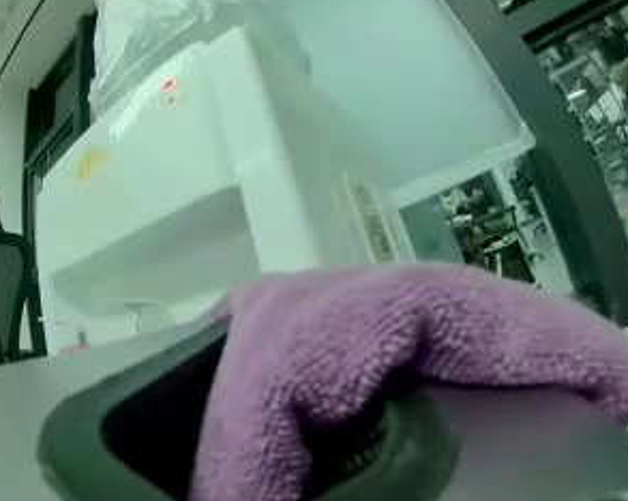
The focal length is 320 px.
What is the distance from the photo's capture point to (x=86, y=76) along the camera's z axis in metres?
1.348

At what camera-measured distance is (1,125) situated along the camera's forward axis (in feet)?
5.154

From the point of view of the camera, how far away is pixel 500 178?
2.327ft

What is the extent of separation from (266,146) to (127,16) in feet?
0.905

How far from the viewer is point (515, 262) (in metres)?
0.545

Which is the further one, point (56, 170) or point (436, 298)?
point (56, 170)

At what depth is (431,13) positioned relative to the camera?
685mm

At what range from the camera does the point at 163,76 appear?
16.9 cm

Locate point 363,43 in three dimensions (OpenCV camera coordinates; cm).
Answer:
(15.5, -55.6, 77.5)

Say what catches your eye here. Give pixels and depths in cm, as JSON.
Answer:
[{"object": "cloth", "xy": [401, 356], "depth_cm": 6.3}]

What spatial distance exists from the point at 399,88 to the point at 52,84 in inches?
100.77

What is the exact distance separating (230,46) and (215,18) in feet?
0.490

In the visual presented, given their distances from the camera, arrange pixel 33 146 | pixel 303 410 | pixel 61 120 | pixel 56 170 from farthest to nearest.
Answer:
pixel 33 146
pixel 61 120
pixel 56 170
pixel 303 410

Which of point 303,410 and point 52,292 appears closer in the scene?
point 303,410

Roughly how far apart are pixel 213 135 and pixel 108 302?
0.195 m

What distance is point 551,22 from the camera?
0.524m

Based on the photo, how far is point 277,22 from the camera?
0.303 metres

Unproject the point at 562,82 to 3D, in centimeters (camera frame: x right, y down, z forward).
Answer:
(55.3, -31.8, 56.4)
